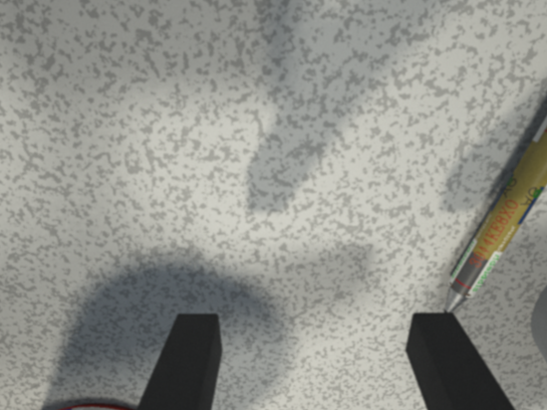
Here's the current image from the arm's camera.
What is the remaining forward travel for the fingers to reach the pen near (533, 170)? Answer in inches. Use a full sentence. Ignoring sideways offset, the pen near (533, 170) is ahead of the fingertips along the approach axis by 1 inch.
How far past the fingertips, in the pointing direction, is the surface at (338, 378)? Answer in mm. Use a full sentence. In the gripper's forward direction, the gap from the tips to the surface at (338, 378) measures 36 millimetres.
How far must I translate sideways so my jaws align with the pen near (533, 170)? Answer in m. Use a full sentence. The lateral move that lines the hand up with the pen near (533, 170) is 0.06 metres to the right.
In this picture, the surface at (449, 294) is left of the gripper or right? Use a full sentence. To bring the tool in line with the surface at (449, 294), nudge it right.
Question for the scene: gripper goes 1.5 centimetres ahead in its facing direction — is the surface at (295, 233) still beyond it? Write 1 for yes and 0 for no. 1
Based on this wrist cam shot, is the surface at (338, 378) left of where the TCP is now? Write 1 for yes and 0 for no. 0
